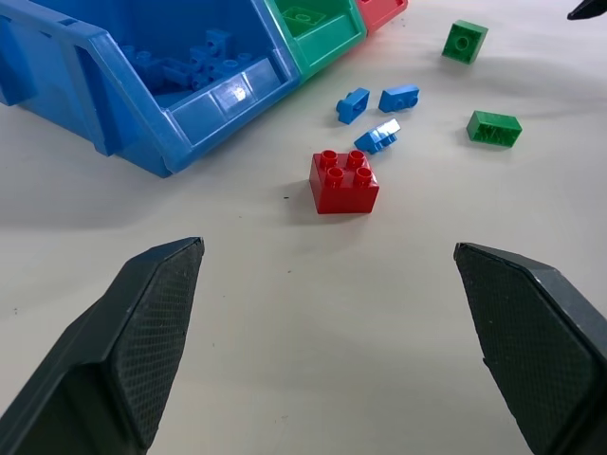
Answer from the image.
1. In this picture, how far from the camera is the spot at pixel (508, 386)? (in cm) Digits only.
7.6
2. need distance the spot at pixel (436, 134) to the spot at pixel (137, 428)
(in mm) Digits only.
269
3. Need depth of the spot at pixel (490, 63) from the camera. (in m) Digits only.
0.366
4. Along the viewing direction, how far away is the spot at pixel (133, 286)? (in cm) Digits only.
6.8
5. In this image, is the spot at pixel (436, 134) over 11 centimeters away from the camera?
Yes.
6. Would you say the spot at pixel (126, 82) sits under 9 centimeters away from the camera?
No.
